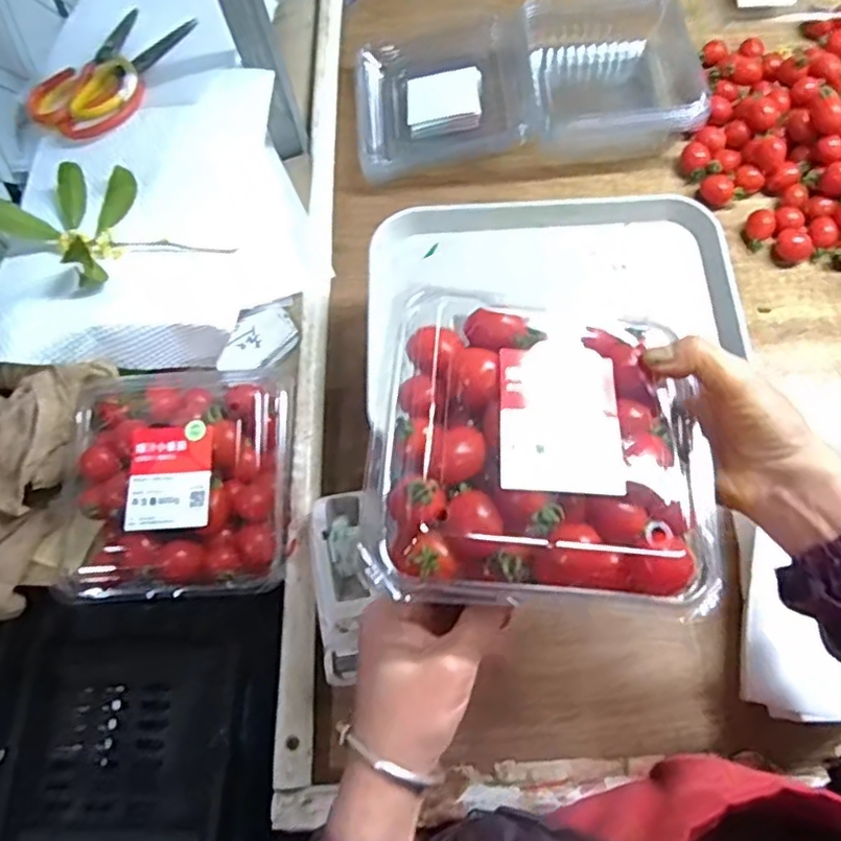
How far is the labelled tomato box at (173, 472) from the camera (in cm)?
54.4
